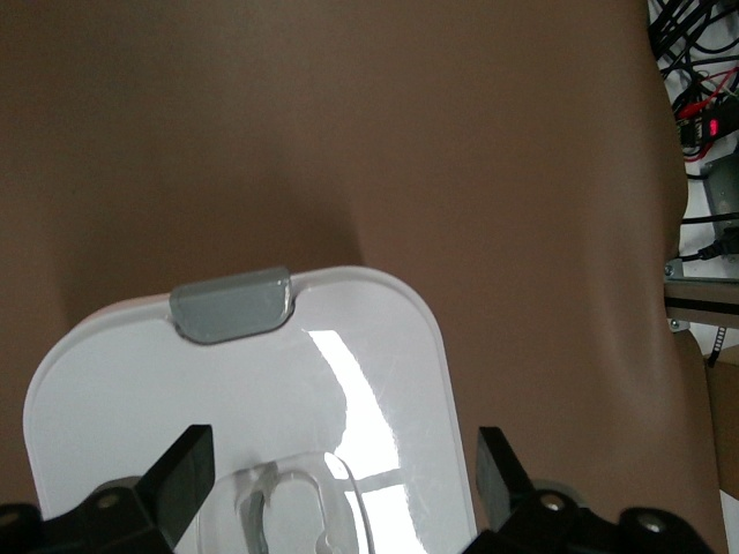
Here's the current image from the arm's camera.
> Is the point at (624,324) further back in the scene than the handle @ (290,508)?
yes
> From where the camera sits, does the point at (270,150) lie nearer than the point at (652,277)?
yes
> Check which of the point at (68,177) and the point at (178,332) is farther from the camera. Answer in a sentence.
Of the pair the point at (68,177) and the point at (178,332), the one farther out is the point at (68,177).
